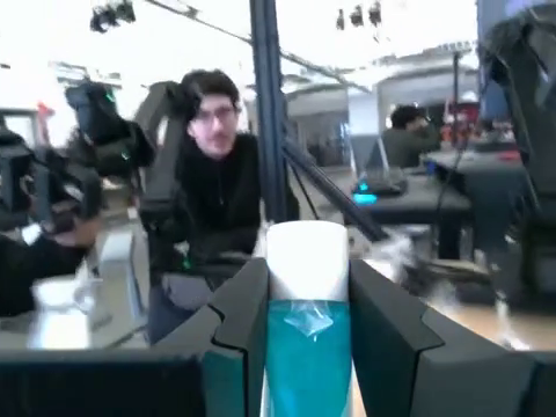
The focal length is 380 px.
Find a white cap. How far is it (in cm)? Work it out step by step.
Location: (307, 242)
Edges: (266, 260), (348, 260)
Apparent span = 348 - 266 = 82 px
Physical span ~ 2.1 cm
Depth = focal length * physical span / apparent span = 380 * 2.1 / 82 = 9.7 cm
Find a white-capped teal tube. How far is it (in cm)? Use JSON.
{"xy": [309, 352], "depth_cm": 8.6}
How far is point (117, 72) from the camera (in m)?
3.862
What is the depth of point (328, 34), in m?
4.326
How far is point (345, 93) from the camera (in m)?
4.462
